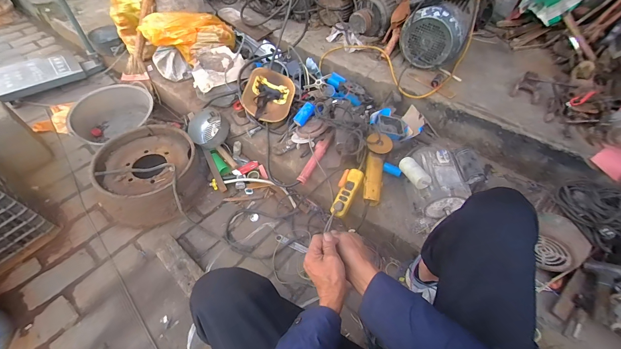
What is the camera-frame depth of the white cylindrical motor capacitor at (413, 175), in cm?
93.9
